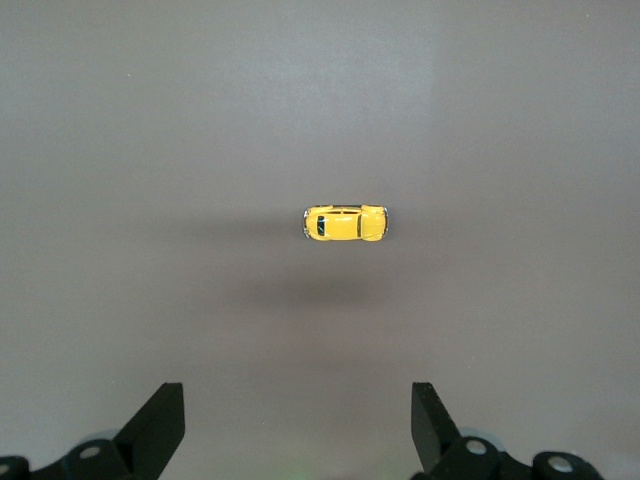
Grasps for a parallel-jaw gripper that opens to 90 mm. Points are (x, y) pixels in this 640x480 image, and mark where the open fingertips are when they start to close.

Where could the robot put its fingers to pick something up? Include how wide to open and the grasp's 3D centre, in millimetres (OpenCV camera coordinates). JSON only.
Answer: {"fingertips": [[345, 243], [346, 199]], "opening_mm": 60, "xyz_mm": [31, -30, 518]}

